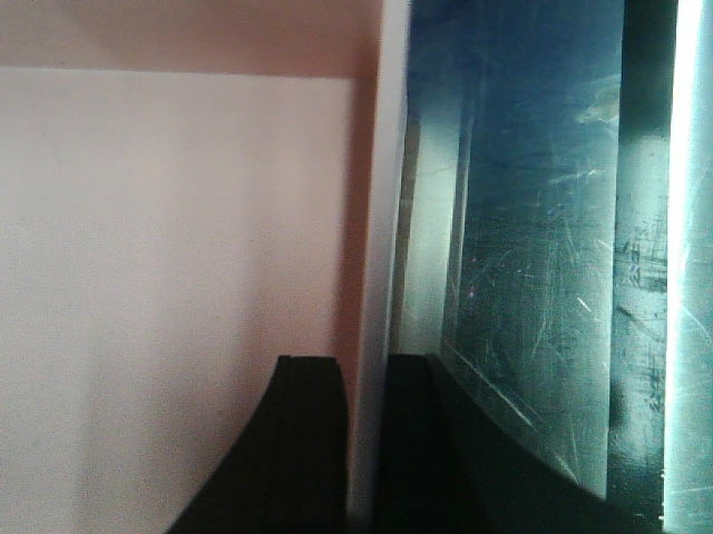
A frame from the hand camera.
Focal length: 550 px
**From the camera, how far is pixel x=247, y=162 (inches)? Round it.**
8 inches

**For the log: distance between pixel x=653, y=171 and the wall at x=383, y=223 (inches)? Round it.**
5 inches

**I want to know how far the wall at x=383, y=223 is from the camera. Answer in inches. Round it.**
4 inches

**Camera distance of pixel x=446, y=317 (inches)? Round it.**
8 inches

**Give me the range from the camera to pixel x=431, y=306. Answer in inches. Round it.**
8 inches

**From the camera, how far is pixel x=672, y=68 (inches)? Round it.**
7 inches

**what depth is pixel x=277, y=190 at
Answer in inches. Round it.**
8 inches

